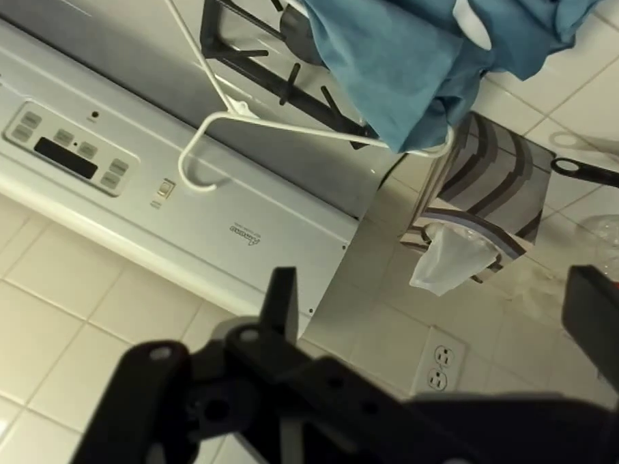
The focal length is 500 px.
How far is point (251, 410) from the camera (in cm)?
11.4
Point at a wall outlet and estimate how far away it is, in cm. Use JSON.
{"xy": [438, 365], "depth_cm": 76.5}
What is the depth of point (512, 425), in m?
0.088
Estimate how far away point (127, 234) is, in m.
0.592
